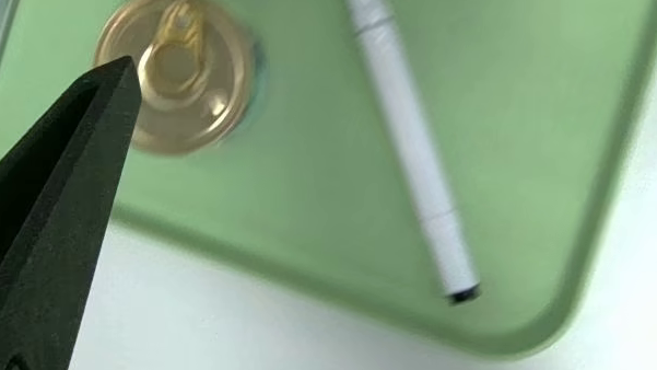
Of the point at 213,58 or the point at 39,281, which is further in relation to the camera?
the point at 213,58

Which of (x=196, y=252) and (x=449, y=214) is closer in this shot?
(x=449, y=214)

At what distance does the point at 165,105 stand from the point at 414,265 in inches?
4.80

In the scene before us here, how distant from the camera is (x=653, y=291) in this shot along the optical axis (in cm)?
28.8

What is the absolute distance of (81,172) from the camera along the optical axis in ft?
0.319

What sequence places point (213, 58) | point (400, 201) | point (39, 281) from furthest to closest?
point (400, 201)
point (213, 58)
point (39, 281)

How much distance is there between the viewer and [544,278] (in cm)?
29.3

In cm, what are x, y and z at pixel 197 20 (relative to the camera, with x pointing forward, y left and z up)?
(27.4, 5.1, 6.5)

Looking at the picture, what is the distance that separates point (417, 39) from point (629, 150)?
0.097m

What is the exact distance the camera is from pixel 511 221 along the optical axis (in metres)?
0.294

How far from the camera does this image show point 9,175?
0.092m

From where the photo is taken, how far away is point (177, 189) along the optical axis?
1.048 feet

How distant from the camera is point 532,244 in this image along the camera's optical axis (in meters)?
0.293

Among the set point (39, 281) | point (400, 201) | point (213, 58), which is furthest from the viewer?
point (400, 201)

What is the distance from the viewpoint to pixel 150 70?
0.917ft

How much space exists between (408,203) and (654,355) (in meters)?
0.115

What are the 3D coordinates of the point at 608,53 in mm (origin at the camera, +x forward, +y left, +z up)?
(280, -113, 53)

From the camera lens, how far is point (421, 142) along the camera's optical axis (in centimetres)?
28.6

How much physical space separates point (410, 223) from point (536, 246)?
5.2 cm

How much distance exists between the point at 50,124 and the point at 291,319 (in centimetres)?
22.7

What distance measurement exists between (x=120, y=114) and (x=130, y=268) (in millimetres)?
227

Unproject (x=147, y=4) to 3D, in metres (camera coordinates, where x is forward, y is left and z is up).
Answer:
(0.276, 0.072, 0.071)

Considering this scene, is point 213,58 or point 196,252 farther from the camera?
point 196,252
